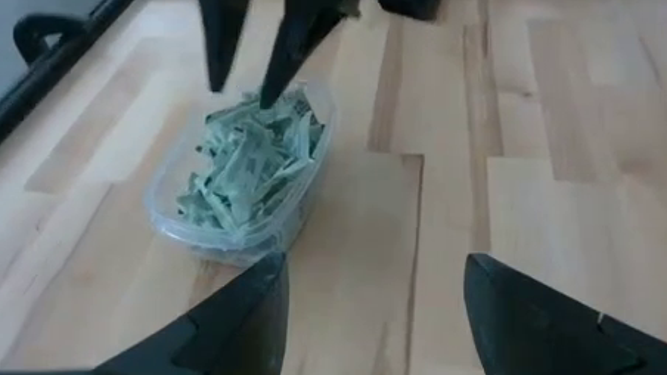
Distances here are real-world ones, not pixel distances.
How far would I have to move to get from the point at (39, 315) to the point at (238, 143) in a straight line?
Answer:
0.160 metres.
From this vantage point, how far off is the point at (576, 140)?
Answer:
0.341 metres.
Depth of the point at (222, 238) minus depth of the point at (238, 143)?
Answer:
-0.042 metres.
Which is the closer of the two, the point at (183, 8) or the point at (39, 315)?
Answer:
The point at (39, 315).
